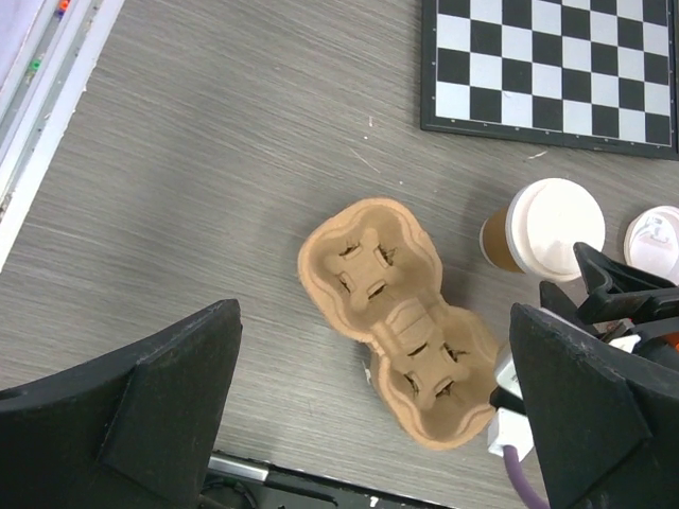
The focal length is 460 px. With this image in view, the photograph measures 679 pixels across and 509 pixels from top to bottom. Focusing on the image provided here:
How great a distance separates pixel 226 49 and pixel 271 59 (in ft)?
0.135

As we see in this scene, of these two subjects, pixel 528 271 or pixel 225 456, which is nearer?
pixel 528 271

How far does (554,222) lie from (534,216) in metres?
0.020

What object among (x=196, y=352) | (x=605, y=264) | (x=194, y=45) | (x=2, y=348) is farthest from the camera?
(x=194, y=45)

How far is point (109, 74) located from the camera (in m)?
0.422

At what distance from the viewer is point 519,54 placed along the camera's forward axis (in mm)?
462

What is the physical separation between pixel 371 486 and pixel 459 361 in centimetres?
14.5

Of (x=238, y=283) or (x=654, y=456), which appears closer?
(x=654, y=456)

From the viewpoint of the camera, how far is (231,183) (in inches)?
16.91

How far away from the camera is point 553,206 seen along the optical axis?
1.199 feet

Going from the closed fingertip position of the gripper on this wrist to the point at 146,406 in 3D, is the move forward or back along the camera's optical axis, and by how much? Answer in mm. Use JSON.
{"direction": "back", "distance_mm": 54}

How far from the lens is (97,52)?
42.4 centimetres

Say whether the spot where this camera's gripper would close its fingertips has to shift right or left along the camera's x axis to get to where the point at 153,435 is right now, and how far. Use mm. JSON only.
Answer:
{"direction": "left", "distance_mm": 50}

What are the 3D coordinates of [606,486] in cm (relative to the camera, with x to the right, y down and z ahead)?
(5.1, 4.5, 8.3)

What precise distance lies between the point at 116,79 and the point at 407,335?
0.339 metres

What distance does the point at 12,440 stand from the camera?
6.2 cm

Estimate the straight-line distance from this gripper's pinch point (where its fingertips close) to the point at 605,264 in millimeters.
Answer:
247

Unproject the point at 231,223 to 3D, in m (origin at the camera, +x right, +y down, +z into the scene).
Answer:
(-0.096, -0.028, 0.427)

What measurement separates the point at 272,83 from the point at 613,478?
43.1 centimetres

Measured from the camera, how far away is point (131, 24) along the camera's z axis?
0.427m

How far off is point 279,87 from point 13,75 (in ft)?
0.749

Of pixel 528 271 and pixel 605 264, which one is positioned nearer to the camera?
pixel 605 264

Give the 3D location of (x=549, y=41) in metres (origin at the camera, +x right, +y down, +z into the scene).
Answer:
(0.224, -0.227, 0.469)

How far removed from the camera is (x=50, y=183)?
408 millimetres

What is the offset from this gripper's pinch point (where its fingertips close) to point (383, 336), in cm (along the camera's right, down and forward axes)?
(2.5, 4.8, 22.3)

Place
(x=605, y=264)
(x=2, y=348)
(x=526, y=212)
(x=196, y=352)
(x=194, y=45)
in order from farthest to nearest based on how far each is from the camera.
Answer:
(x=194, y=45), (x=2, y=348), (x=526, y=212), (x=605, y=264), (x=196, y=352)

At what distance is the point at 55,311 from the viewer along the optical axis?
0.400 m
